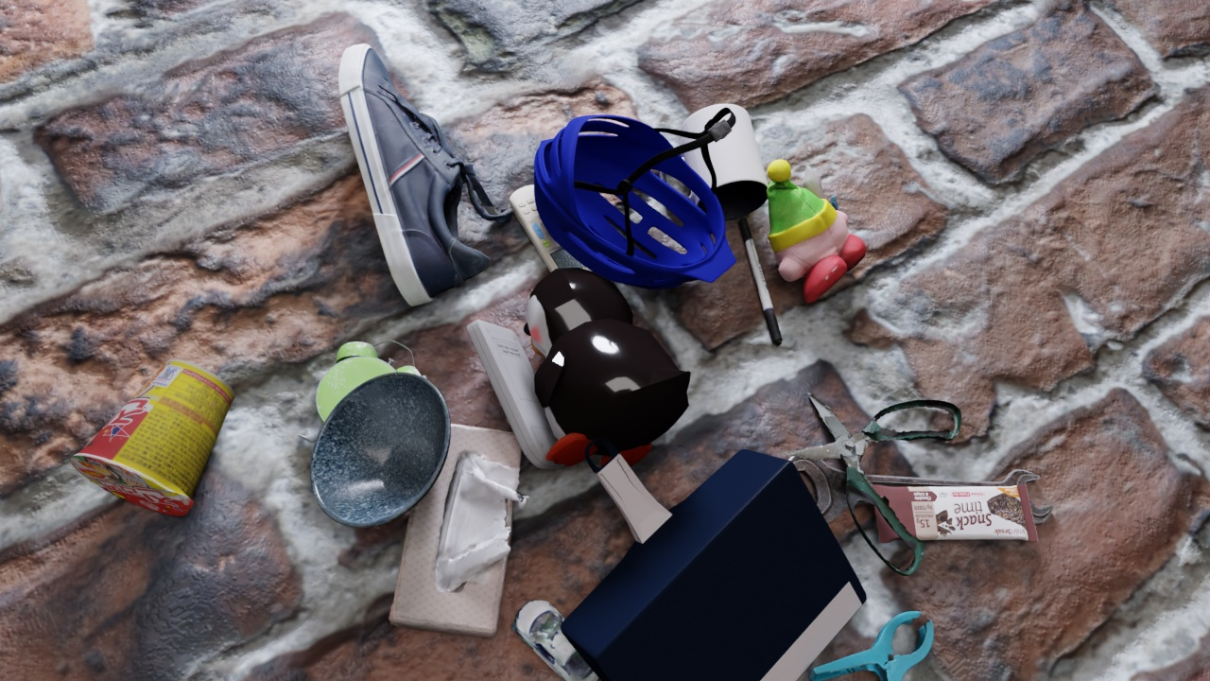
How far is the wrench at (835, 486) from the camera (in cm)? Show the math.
Edges: (814, 491), (1051, 505)
Actual size across the line of sight ≈ 23.1 cm
Size in the image = √((1051 - 814)² + (505 - 491)²) = 237 px
Focal length ≈ 870 px
Depth = focal length × actual size / size in the image = 870 × 23.1 / 237 = 84.8 cm
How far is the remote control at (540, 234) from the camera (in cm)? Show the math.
Edges: (517, 189), (566, 268)
Actual size across the line of sight ≈ 9.8 cm
Size in the image = √((566 - 517)² + (268 - 189)²) = 93 px
Depth = focal length × actual size / size in the image = 870 × 9.8 / 93 = 91.7 cm
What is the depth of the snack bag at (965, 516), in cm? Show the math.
Edges: (875, 512), (1032, 513)
Actual size across the line of sight ≈ 15.0 cm
Size in the image = √((1032 - 875)² + (513 - 512)²) = 157 px
Depth = focal length × actual size / size in the image = 870 × 15.0 / 157 = 83.1 cm
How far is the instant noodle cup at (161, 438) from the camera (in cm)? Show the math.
Edges: (179, 360), (126, 500)
Actual size across the line of sight ≈ 13.1 cm
Size in the image = √((179 - 126)² + (500 - 360)²) = 150 px
Depth = focal length × actual size / size in the image = 870 × 13.1 / 150 = 76.0 cm
